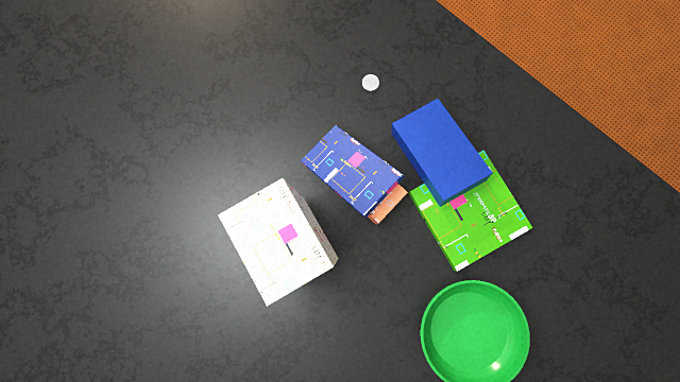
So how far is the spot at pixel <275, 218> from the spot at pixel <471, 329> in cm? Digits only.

26.5

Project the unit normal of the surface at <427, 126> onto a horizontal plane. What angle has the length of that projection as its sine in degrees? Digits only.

10

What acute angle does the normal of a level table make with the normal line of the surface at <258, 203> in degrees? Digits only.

0

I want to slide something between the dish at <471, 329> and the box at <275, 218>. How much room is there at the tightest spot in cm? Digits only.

10.6

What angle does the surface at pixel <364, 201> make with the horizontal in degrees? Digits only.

26

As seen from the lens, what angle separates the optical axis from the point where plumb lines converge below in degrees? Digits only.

8

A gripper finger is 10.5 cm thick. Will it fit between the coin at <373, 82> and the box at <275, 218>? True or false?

True.

